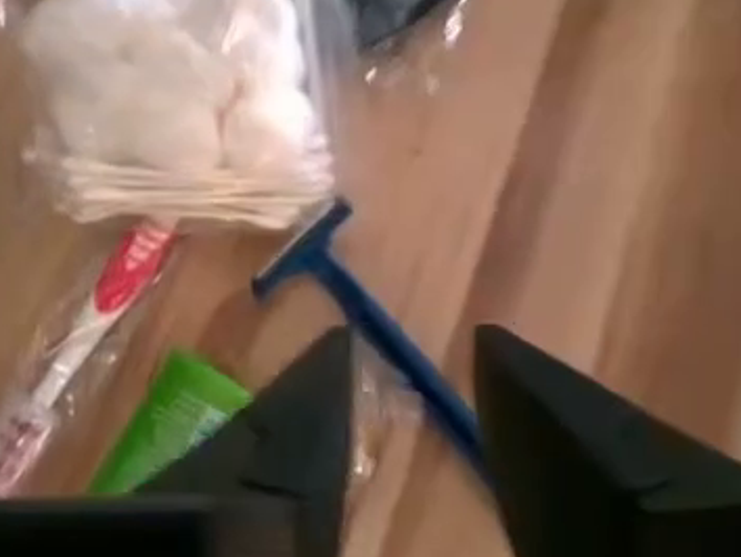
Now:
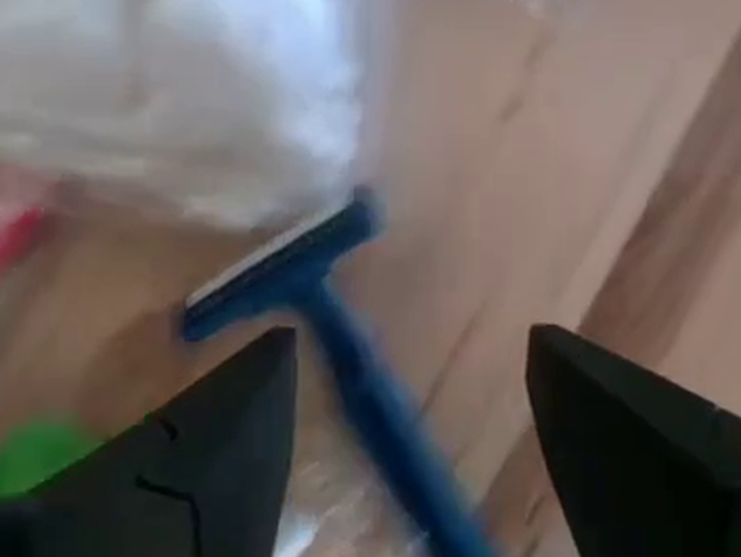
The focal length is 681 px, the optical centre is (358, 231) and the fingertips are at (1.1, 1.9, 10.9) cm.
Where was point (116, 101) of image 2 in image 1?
[216, 166]
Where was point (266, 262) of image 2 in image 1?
[295, 246]
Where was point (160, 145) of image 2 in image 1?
[237, 188]
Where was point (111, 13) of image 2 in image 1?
[212, 123]
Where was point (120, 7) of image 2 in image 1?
[215, 119]
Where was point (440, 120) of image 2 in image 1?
[377, 160]
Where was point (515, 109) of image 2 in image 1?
[417, 154]
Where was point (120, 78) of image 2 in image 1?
[218, 154]
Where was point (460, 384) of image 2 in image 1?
[417, 302]
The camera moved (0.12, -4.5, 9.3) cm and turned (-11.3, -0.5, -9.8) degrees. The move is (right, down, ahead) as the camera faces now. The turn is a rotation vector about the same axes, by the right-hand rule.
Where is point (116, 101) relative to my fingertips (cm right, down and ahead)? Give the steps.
In image 1: (216, 166)
Lens distortion: small
Without the rotation = (216, 166) rotated by (11.3, 0.5, 9.8) degrees = (242, 3)
Parallax in x = 242 - 116 = 126 px
Pixels from centre = 242 - 358 = -116 px
Depth = (focal length · move right - pixels from centre · move ahead) / parallax = (681 · 0.12 - (-116) · 9.3) / 126 = (81.72 - (-1078.8)) / 126 = 1160.52 / 126 = 9.2 cm
Right of the camera = (x - centre x) · depth / focal length = (116 - 358) · 9.2 / 681 = -3.3 cm
Down from the camera = (y - centre y) · depth / focal length = (101 - 231) · 9.2 / 681 = -1.8 cm
Offset = (right, down, depth) - fingertips = (-3.3, -1.8, 9.2) - (1.1, 1.9, 10.9) = (-4.4, -3.7, -1.7) cm
Would closing now pinch that exact spot? no
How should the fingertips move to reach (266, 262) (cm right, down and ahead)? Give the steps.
In image 1: (295, 246)
Lens distortion: small
Without the rotation = (295, 246) rotated by (11.3, 0.5, 9.8) degrees = (310, 100)
Parallax in y = 100 - 262 = -162 px
Pixels from centre = 100 - 231 = -131 px
Depth = (focal length · move down - pixels from centre · move ahead) / parallax = (681 · (-4.5) - (-131) · 9.3) / (-162) = (-3064.5 - (-1218.3)) / (-162) = -1846.2 / (-162) = 11.4 cm
Right of the camera = (x - centre x) · depth / focal length = (266 - 358) · 11.4 / 681 = -1.5 cm
Down from the camera = (y - centre y) · depth / focal length = (262 - 231) · 11.4 / 681 = 0.5 cm
Offset = (right, down, depth) - fingertips = (-1.5, 0.5, 11.4) - (1.1, 1.9, 10.9) = (-2.6, -1.4, 0.5) cm
Would closing now pinch that exact spot? maybe
